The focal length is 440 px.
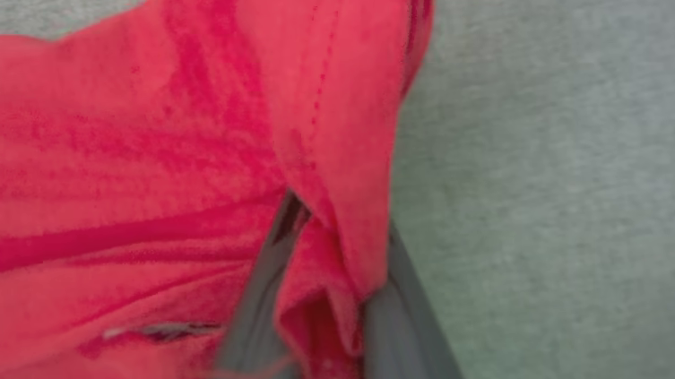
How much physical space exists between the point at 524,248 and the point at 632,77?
0.164 ft

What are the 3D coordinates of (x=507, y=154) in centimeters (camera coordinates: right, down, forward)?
(4.2, -0.9, 10.8)

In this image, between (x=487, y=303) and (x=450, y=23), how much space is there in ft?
0.23

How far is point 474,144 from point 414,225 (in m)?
0.03

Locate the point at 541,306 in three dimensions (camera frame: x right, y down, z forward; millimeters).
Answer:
(50, 29, 111)

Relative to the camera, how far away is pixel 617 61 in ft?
0.35

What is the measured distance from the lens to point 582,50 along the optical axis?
106 millimetres

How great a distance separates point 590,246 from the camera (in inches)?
4.29

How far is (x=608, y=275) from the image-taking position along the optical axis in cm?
10.9

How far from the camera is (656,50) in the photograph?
0.347ft

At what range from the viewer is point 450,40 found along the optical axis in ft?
0.35

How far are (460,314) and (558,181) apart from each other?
4.1cm

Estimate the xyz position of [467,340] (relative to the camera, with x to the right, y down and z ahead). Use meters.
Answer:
(0.032, 0.037, 0.112)

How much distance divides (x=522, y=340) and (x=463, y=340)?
14 millimetres

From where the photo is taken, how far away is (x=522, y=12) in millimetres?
106

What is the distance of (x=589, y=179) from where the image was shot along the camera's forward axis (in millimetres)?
108

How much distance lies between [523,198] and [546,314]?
0.03 m

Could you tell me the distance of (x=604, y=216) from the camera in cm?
10.8
